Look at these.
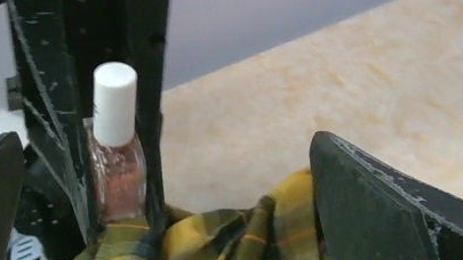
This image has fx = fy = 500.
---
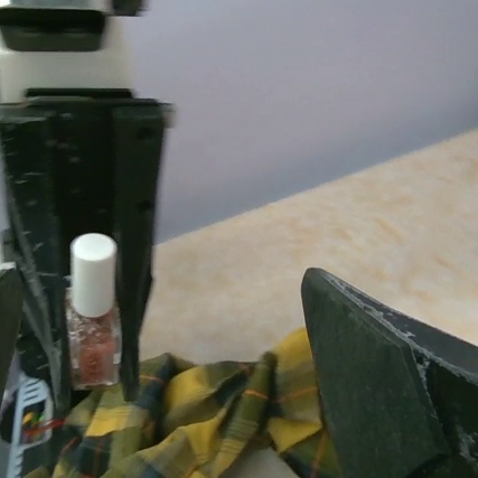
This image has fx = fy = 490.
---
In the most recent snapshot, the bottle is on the left.
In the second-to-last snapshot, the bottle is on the left.
